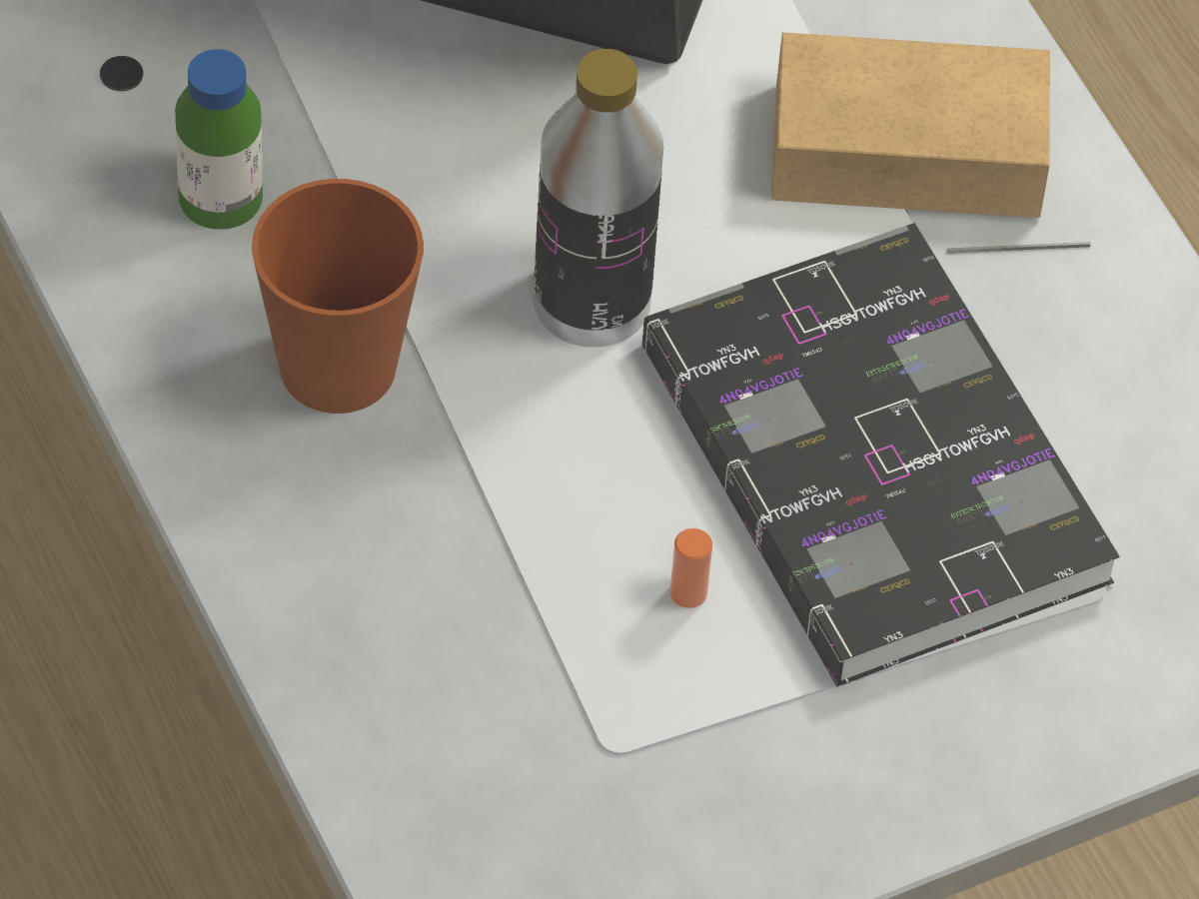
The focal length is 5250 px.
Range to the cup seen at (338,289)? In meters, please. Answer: roughly 2.71 m
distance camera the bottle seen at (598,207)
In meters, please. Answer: roughly 2.63 m
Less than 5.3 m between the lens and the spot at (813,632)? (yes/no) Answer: yes
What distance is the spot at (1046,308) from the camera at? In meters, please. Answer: roughly 2.75 m
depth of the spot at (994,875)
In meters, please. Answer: roughly 2.58 m
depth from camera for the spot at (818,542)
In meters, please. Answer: roughly 2.63 m
